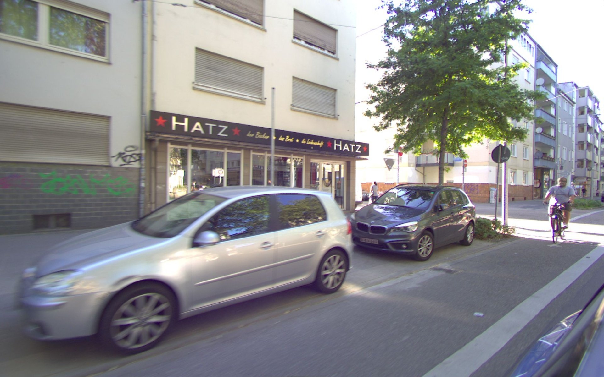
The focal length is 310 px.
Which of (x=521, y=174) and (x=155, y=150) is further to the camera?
(x=521, y=174)

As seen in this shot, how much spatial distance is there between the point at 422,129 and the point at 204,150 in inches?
338

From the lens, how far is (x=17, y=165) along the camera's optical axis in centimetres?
758

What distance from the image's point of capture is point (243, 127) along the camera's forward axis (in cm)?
1098

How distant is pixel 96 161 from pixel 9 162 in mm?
1787

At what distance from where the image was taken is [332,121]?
14485mm

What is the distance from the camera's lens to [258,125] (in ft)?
38.6

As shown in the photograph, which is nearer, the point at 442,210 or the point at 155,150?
the point at 442,210

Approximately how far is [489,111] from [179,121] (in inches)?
425

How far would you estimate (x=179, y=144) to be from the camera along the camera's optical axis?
32.9 ft

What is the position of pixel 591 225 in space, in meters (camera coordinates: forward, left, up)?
(12.45, -11.71, -1.57)

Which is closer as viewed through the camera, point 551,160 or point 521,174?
point 521,174

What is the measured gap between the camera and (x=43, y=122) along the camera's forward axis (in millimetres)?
7998

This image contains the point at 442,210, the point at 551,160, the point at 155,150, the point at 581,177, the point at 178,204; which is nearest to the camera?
the point at 178,204

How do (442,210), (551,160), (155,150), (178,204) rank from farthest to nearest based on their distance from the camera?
(551,160)
(155,150)
(442,210)
(178,204)

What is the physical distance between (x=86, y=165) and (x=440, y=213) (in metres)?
9.15

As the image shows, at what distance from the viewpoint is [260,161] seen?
1828 cm

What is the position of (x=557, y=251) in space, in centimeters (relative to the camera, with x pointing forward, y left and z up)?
(750, -624, -155)

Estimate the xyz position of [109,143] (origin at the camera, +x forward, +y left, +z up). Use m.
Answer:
(8.91, 5.36, 1.14)

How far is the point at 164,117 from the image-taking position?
9289mm

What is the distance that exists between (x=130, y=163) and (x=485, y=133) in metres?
12.9

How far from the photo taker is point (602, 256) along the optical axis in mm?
6888

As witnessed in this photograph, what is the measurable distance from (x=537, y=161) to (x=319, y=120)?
111 ft
